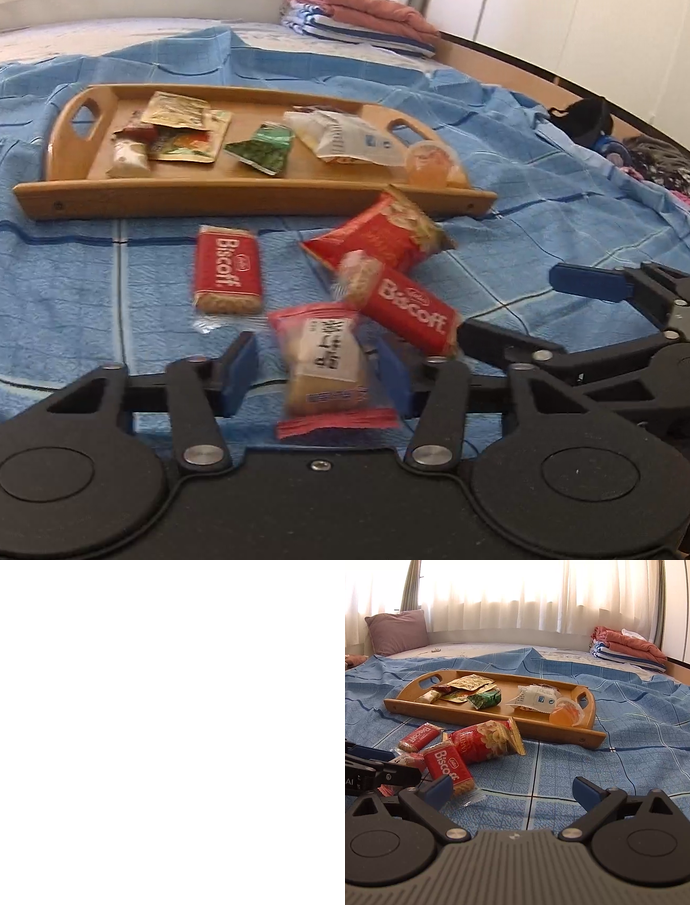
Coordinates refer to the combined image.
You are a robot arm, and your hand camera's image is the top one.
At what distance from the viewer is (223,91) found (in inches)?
15.93

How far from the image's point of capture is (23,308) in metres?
0.14

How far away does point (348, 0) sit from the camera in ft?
3.69

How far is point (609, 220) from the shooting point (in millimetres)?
432

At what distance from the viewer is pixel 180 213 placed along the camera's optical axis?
231 mm

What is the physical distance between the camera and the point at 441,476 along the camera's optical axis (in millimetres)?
58

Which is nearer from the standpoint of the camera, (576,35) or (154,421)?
(154,421)

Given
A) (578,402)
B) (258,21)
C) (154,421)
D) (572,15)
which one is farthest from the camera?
(258,21)

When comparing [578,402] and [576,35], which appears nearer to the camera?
[578,402]

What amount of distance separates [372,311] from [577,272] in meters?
0.13

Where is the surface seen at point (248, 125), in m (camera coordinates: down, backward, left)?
(-0.156, -0.366, 0.097)

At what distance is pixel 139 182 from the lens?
0.685 feet

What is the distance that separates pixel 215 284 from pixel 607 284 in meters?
0.22

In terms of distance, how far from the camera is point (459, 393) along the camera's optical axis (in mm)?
86

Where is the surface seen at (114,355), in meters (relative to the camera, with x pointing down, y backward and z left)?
(0.035, -0.145, 0.099)

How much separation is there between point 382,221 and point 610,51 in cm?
115.7

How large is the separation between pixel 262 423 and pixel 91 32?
1256 mm
